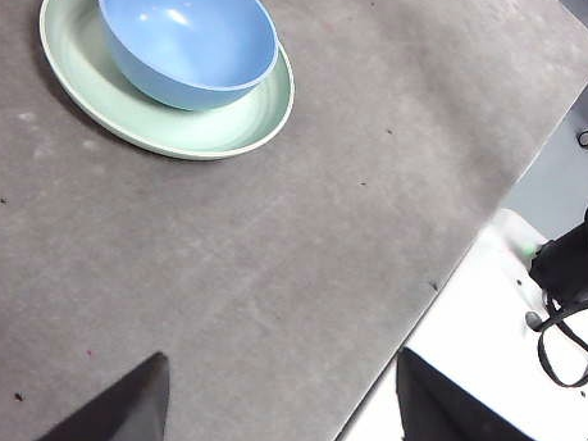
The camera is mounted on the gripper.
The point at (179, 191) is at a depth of 42.2 cm.
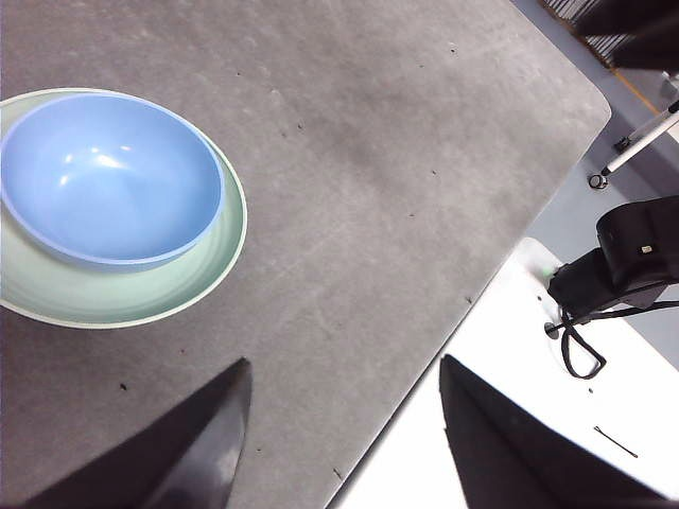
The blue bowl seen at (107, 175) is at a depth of 36.0 cm.
